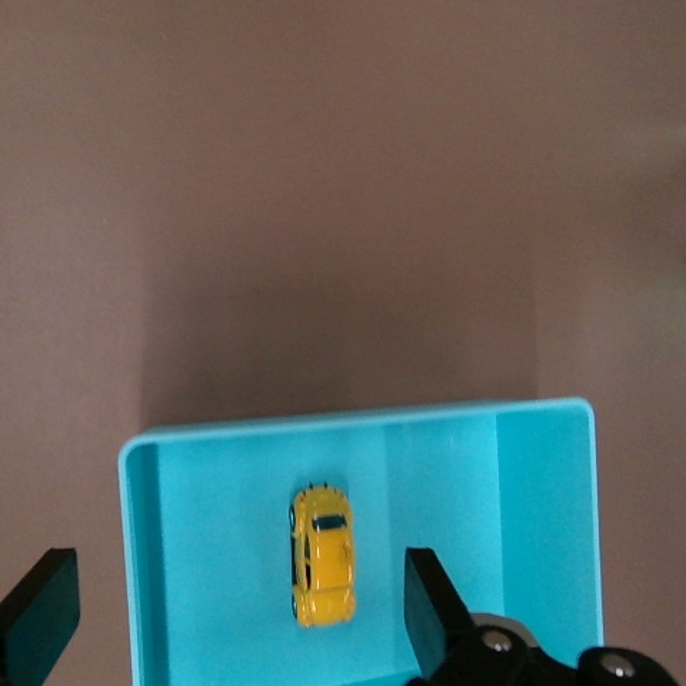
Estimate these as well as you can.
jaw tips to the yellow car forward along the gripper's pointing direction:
23cm
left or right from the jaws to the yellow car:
Right
